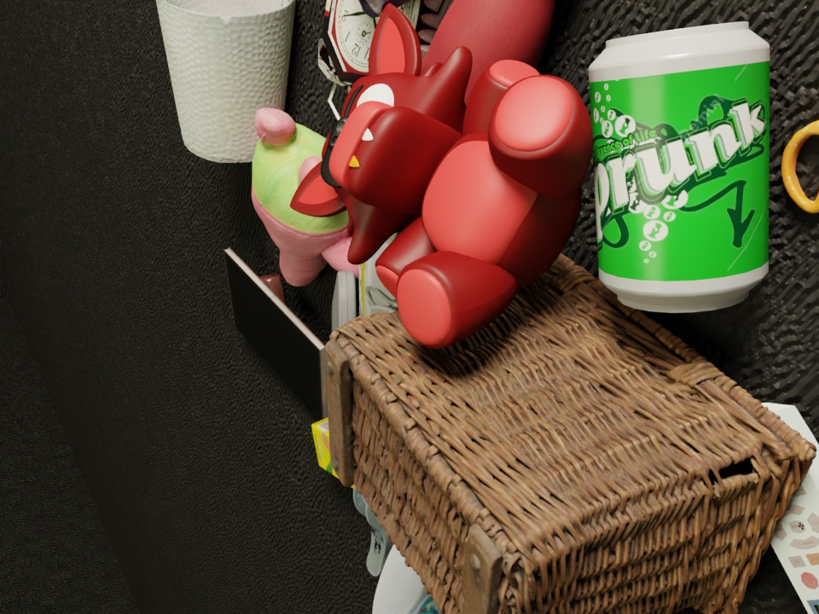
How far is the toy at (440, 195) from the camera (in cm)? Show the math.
Edges: (460, 0), (458, 341)
True size ≈ 20.5 cm
Apparent size = √((460 - 458)² + (341 - 0)²) = 341 px
Focal length ≈ 780 px
Distance = focal length · true size / apparent size = 780 · 20.5 / 341 = 46.9 cm
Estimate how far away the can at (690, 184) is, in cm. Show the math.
Edges: (679, 29), (677, 312)
True size ≈ 15.2 cm
Apparent size = √((679 - 677)² + (312 - 29)²) = 283 px
Distance = focal length · true size / apparent size = 780 · 15.2 / 283 = 41.9 cm
